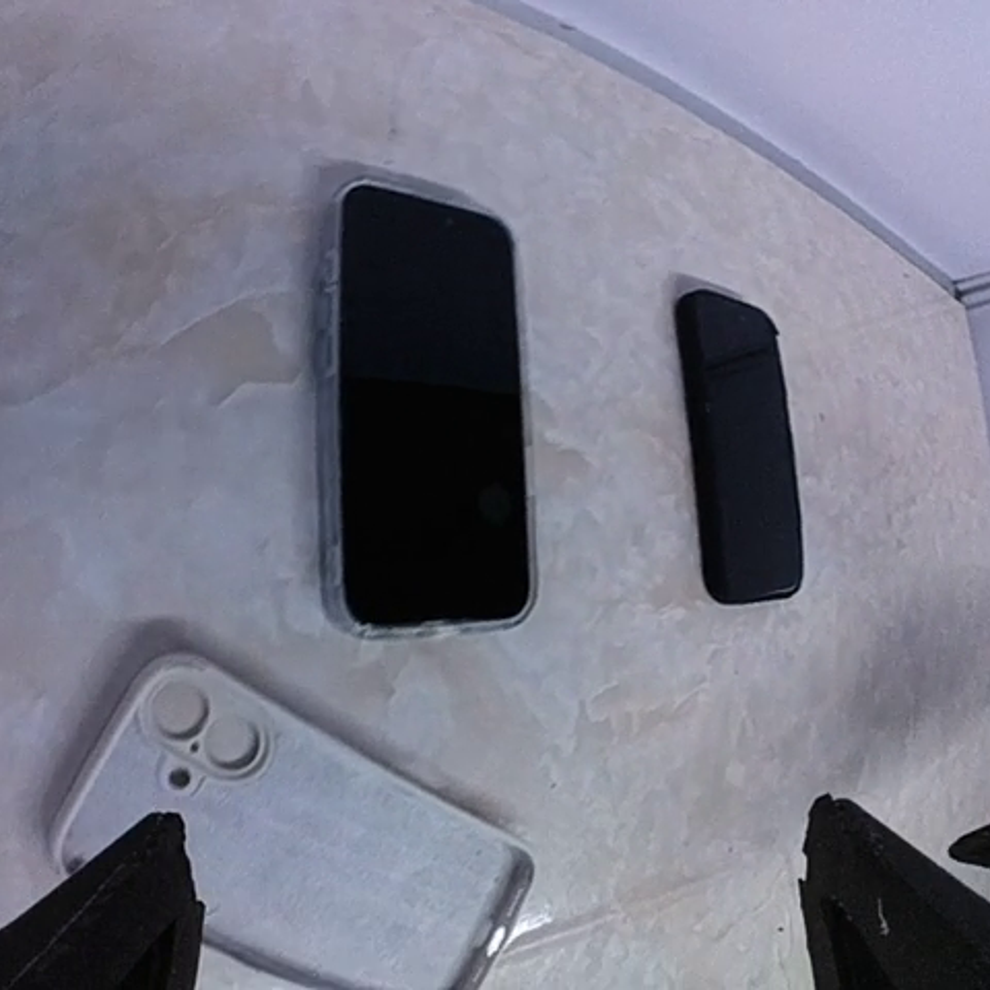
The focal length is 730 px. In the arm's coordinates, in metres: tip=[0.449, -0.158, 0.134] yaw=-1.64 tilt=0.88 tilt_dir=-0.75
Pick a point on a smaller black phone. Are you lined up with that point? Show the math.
Smaller black phone: at (745, 479)
Where the gripper would land if lowered straight down: (238, 746)
Gap right in the image ≈ 0.231 m
Gap up in the image ≈ 0.099 m
Image right, in the arm's axes = (cos(yaw), sin(yaw)) = (cos(-1.64), sin(-1.64)) = (-0.069, -0.998)
Image up, in the arm's axes = (-sin(yaw), cos(yaw)) = (0.998, -0.069)
Move = gap right × image right + gap up × image up = 0.231 × (-0.069, -0.998) + 0.099 × (0.998, -0.069) = (0.083, -0.237) m
Goal = tip + move = (0.449, -0.158) + (0.083, -0.237) = (0.532, -0.395) m
Length of the move = √(0.083² + (-0.237)²) = 0.251 m
Lined up (within 0.02 m)? 0.251 ≥ 0.02, so no
